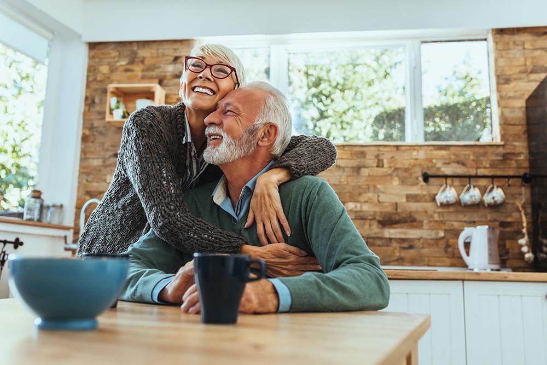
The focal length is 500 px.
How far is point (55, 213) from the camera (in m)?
3.684
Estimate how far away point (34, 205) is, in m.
3.447
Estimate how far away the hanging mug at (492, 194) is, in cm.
326.4
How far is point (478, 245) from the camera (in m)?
3.086
